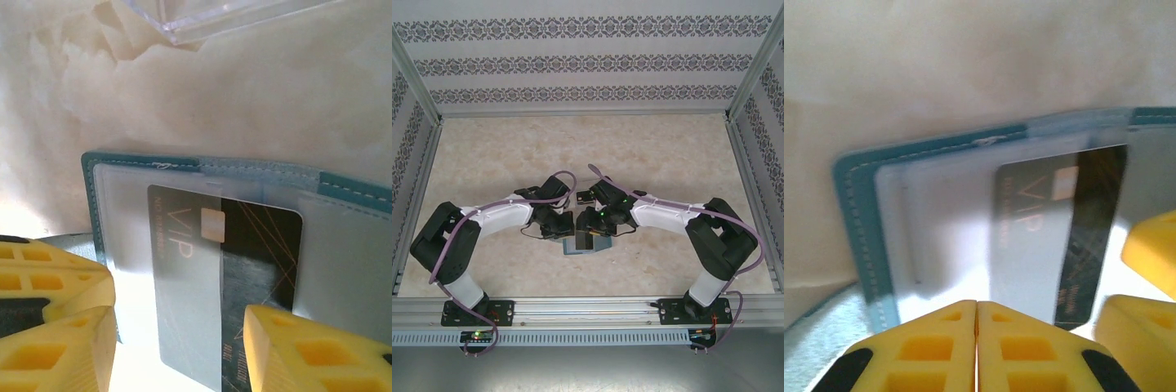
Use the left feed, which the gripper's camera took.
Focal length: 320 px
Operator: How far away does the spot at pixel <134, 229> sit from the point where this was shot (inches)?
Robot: I'd say 5.3 in.
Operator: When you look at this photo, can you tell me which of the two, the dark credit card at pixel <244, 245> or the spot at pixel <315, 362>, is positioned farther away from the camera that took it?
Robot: The dark credit card at pixel <244, 245> is deeper.
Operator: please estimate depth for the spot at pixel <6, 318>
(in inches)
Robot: 3.1 in, roughly.
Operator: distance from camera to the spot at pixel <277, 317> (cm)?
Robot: 8.2 cm from the camera.
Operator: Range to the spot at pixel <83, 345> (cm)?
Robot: Roughly 6.6 cm.
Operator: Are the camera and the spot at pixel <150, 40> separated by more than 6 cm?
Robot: yes
